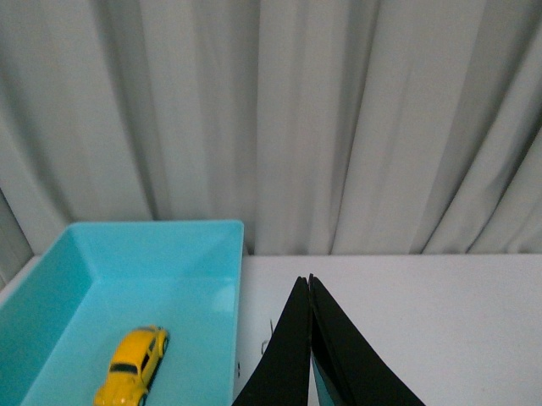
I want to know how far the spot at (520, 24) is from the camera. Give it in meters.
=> I'd estimate 0.372 meters.
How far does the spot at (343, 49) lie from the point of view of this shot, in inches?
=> About 14.9 inches from the camera.
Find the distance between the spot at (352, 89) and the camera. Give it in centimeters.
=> Somewhere near 41.5 centimeters.
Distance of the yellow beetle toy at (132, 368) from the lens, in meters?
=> 0.352 meters from the camera.
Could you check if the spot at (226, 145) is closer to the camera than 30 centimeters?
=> no
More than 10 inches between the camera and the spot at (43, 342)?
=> yes
